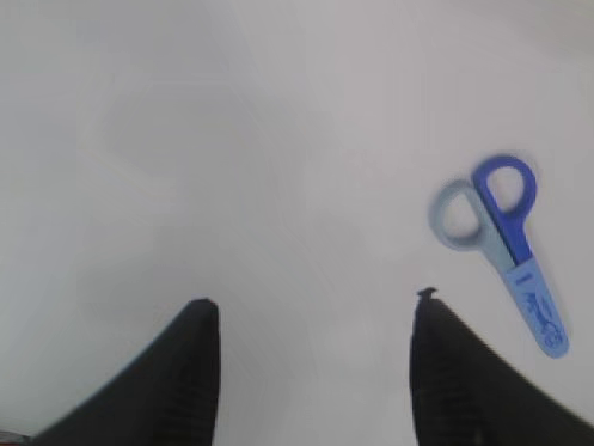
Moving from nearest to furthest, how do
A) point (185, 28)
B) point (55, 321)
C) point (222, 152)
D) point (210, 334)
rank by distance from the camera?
point (210, 334), point (185, 28), point (222, 152), point (55, 321)

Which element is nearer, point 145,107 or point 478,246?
point 145,107

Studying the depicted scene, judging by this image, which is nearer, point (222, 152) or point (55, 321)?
point (222, 152)

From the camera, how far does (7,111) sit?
227mm

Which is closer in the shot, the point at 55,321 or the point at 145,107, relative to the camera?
the point at 145,107

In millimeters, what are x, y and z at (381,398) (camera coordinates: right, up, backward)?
(45, -93, -319)

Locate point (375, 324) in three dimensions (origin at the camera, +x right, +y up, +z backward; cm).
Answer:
(4.0, -5.1, -29.8)

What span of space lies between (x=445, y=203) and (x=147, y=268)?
138 mm

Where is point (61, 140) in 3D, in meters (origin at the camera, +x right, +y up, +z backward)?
(-0.093, 0.033, -0.235)

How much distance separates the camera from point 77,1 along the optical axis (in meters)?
0.215

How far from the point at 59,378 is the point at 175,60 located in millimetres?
157

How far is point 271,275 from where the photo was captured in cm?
27.6

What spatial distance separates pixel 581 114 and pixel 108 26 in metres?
0.209

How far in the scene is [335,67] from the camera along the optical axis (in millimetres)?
240

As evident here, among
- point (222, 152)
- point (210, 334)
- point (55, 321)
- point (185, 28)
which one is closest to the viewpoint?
point (210, 334)

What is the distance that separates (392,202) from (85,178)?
0.440 ft

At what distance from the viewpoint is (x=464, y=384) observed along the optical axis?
89 millimetres

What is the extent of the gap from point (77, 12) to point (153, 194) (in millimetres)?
77

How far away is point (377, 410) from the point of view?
0.322 m

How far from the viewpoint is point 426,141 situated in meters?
0.261

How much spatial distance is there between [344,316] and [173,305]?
8.3 centimetres

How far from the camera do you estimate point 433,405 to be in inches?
4.16

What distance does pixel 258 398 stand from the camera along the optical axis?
305mm
